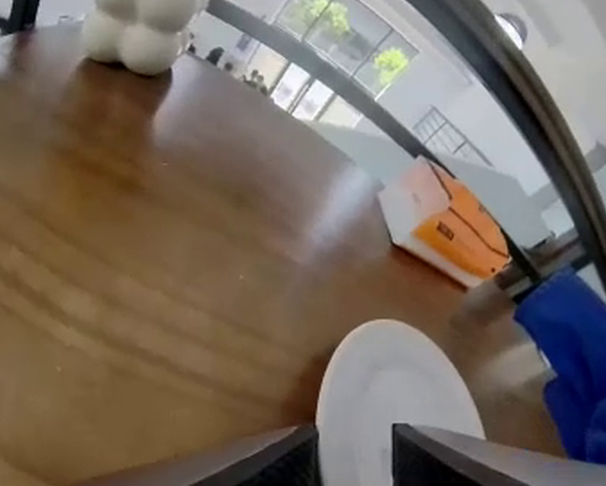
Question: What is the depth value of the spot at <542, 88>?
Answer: 12.6 inches

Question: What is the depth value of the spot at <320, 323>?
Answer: 5.6 inches

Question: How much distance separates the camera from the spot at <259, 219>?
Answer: 6.8 inches

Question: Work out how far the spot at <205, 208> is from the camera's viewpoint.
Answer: 6.1 inches

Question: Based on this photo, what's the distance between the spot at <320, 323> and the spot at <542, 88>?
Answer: 20.2 inches

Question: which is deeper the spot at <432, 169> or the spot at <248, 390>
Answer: the spot at <432, 169>

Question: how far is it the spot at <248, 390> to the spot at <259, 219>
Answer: 4.0 inches

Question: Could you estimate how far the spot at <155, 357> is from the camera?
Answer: 3.6 inches

